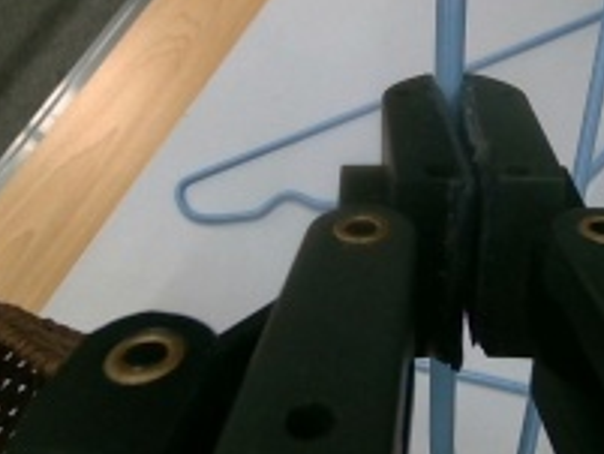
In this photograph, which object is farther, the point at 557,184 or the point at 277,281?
the point at 277,281

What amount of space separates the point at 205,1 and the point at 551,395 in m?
0.449

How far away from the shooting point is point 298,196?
1.234ft

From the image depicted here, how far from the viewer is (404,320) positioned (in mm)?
66

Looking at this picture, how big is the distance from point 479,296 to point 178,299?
0.306m

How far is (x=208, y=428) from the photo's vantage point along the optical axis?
0.215 ft

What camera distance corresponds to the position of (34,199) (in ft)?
1.508

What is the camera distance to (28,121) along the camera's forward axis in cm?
133.3

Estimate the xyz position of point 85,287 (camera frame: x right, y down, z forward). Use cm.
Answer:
(-12.2, 3.4, 40.0)

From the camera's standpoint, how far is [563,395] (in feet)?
0.257

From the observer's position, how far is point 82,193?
0.450 meters

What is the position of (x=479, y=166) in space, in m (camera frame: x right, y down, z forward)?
(0.025, -0.008, 0.089)

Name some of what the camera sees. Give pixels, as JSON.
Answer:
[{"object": "lifted thin blue wire hanger", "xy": [452, 10]}]

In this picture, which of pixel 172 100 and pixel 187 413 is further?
pixel 172 100

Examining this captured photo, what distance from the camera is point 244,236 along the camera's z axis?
0.381m

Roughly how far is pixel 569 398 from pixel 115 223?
36.1cm

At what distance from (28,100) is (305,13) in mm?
1076

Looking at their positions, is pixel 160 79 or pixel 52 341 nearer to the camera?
pixel 52 341
